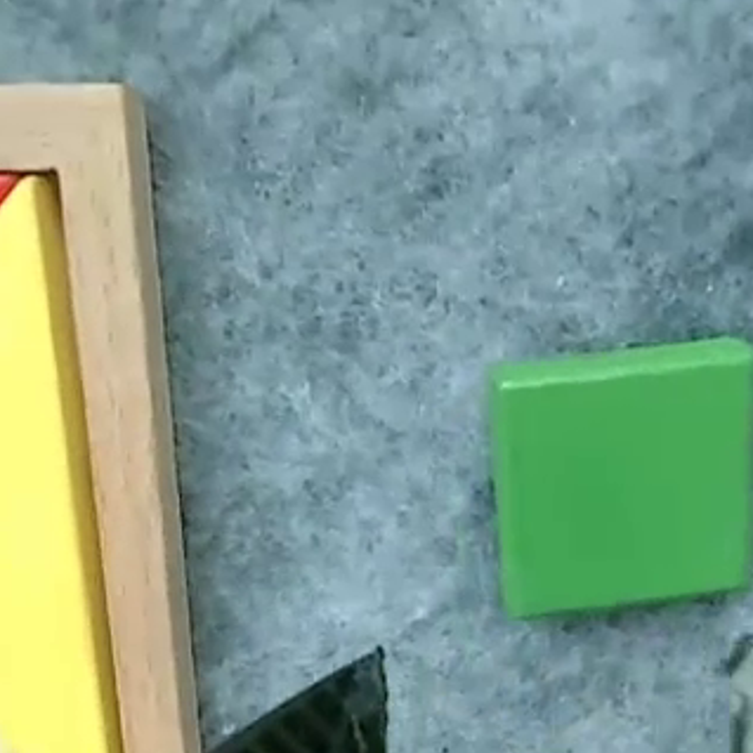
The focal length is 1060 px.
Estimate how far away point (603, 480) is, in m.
0.15
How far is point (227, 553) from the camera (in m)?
0.16
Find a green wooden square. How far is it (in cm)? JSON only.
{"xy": [624, 449], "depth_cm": 14.6}
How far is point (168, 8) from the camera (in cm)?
13.9
